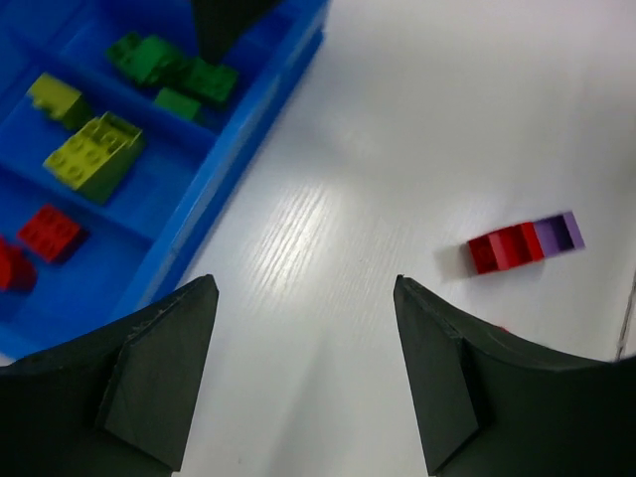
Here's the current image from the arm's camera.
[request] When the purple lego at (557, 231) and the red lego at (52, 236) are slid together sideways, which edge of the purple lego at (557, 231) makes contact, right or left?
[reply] left
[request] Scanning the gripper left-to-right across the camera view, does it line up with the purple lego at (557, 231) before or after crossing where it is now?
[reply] after
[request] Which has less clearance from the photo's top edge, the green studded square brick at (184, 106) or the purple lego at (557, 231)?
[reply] the green studded square brick
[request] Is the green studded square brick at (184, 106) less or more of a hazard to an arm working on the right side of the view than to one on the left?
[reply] less
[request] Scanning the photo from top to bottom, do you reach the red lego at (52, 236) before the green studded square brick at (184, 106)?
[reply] no
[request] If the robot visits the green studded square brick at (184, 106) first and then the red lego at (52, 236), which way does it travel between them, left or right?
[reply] left
